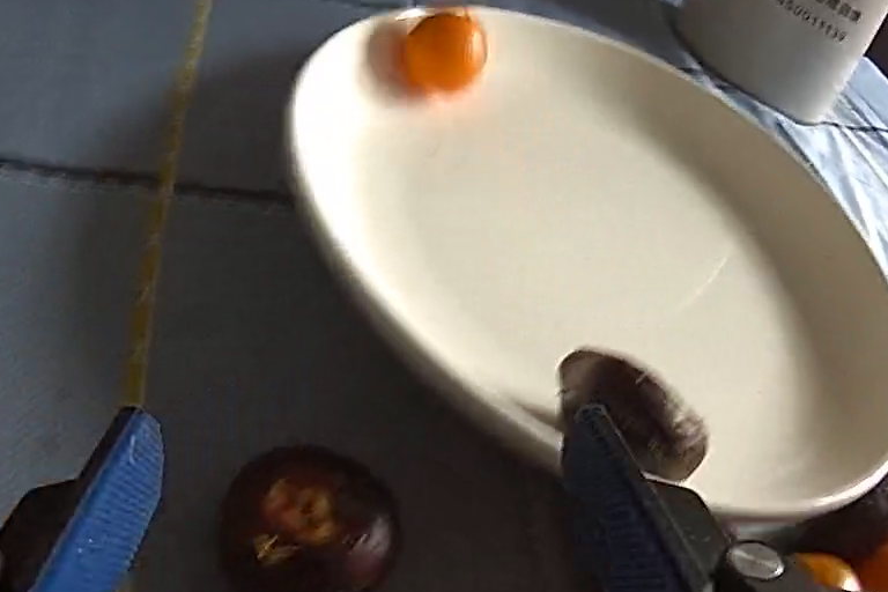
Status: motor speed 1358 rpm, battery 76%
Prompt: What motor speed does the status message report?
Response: The motor speed is 1358 rpm.

Prompt: Can the hand, opened 5cm, get around the small orange seen at (444,51)? Yes or no?
Response: Yes

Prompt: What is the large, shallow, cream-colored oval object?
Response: A dish or plate

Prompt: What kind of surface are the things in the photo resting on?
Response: A dark grey surface

Prompt: Estimate the real-world distance between the dark mangosteen seen at (310,526) and the dark purple fruit seen at (636,411). Give it in centimetres.
Response: 7.9

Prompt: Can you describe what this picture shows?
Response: A gripper with two blue-tipped fingers is over a grey surface, near an oval cream dish, with dark round fruit and small orange fruit around.

Prompt: Give me the range from the camera to the white plate seen at (601,220). Give it in centimetres.
Response: 27.2

